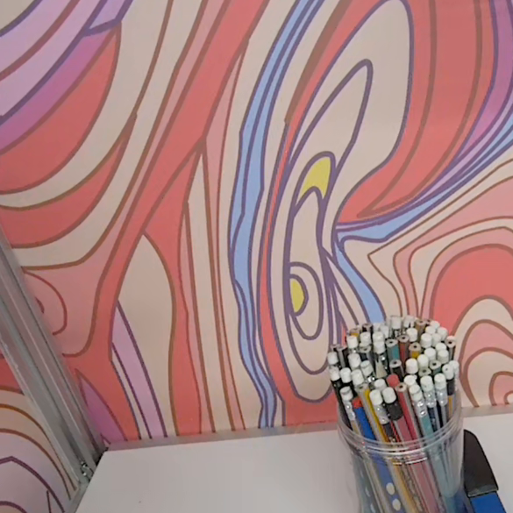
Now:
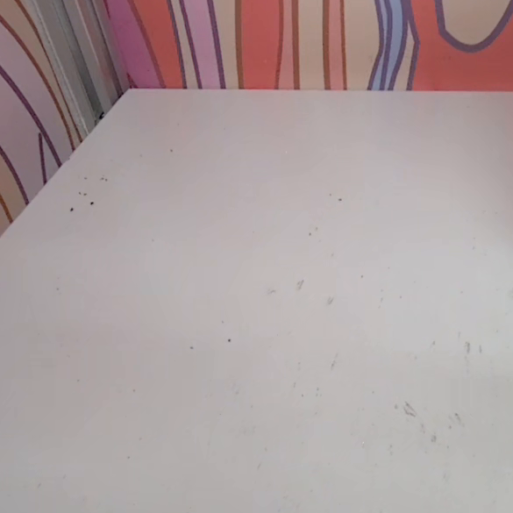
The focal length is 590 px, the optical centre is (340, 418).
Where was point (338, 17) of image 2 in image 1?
[232, 393]
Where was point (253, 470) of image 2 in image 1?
out of view
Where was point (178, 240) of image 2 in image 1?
out of view
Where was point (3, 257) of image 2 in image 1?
out of view
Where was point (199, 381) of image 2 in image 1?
out of view
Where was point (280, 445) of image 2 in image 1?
out of view
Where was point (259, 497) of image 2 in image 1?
out of view
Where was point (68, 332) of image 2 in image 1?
out of view
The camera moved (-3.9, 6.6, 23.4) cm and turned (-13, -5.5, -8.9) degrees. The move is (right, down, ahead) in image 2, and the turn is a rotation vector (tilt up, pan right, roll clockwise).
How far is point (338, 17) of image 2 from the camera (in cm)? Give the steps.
Same point in image 1: (232, 393)
Lens distortion: small, but non-square pixels can throw off triangulation
Estimated depth ≈ 38.8 cm
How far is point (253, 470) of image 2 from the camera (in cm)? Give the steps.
Same point in image 1: out of view, so can't triangulate
Estimated depth ≈ 21.2 cm
